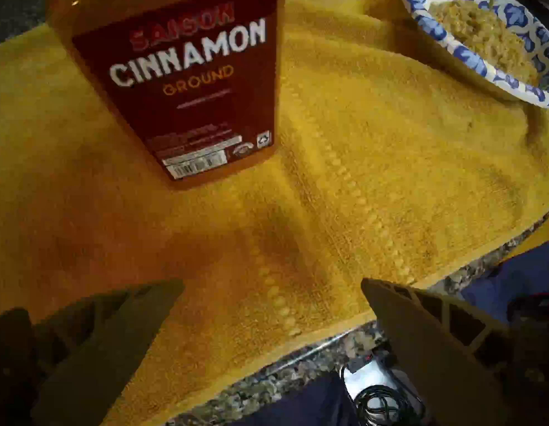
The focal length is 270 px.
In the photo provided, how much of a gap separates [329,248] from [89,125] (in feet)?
0.625

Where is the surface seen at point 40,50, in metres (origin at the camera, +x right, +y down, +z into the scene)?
(-0.225, -0.156, 0.206)

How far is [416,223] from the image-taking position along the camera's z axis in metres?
0.165

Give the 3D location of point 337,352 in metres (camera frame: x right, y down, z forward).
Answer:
(0.037, 0.080, 0.150)

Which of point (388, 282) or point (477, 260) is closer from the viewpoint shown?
point (388, 282)

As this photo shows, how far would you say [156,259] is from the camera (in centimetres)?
15.3

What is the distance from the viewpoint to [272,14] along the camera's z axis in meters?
0.083

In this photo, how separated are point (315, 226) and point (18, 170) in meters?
0.219

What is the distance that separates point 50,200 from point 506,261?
143.0cm

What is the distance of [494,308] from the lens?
944 millimetres

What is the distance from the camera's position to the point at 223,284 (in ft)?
0.495

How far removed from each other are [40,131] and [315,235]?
221 mm

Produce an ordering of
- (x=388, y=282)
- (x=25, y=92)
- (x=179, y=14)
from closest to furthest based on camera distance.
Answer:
(x=179, y=14), (x=388, y=282), (x=25, y=92)

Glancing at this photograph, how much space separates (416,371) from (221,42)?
4.75 inches

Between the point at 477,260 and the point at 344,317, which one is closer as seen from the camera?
the point at 344,317

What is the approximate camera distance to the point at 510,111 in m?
0.193

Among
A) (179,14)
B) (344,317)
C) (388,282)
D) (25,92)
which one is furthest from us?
(25,92)

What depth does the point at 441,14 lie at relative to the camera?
21.5cm

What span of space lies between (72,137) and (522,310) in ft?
4.634

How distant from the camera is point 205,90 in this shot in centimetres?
10.0

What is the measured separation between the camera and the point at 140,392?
0.426 feet

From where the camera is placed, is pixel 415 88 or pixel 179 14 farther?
pixel 415 88

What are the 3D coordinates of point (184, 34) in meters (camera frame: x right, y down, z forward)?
(-0.027, -0.054, 0.075)
